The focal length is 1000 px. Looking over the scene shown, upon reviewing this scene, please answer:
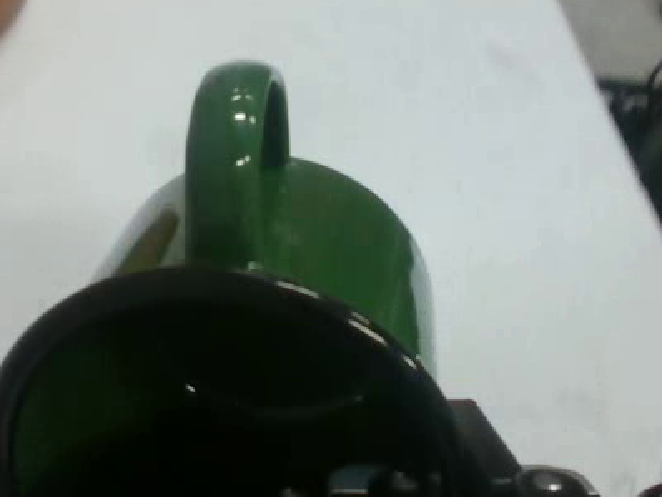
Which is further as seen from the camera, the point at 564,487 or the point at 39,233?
the point at 39,233

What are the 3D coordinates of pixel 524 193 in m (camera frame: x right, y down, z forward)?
(0.073, -0.021, 0.388)

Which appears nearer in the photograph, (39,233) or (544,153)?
(39,233)

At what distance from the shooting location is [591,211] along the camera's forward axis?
1.274 ft

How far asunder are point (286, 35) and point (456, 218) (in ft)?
0.335

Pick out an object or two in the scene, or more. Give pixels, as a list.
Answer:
- green mug (298,275)

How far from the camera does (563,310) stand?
36.8cm

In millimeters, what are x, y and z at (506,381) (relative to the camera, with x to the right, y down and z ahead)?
(60, 46, 352)

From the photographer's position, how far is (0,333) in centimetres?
33.2

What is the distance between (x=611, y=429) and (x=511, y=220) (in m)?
0.084

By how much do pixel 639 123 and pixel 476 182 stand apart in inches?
22.90

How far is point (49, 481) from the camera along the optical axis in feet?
0.588

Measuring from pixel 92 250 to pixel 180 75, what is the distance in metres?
0.083

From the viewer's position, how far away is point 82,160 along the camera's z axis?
1.199 ft

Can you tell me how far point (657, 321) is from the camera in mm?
371

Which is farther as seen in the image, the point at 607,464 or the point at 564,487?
the point at 607,464

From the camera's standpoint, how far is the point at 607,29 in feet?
3.997

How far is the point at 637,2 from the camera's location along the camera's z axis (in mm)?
1243
